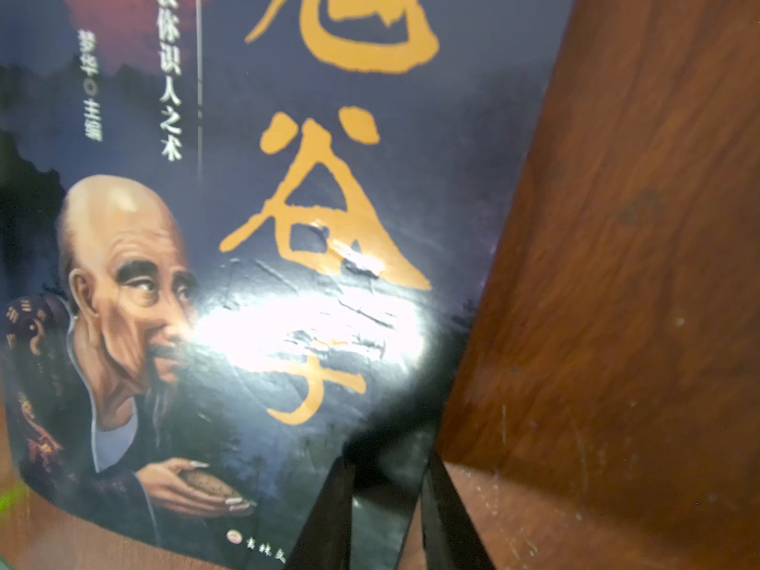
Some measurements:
> Based on this wrist cam shot, is the bald old man at pixel (94, 348) left of where the TCP is now?
A. No
B. Yes
B
> In the wrist-mounted camera's picture, how far above or below the tool's aim does the bald old man at pixel (94, 348) appear?
0.019 m up
> How far does the bald old man at pixel (94, 348) lie from the point of view of this shot?
A. 0.244 m
B. 0.111 m
B
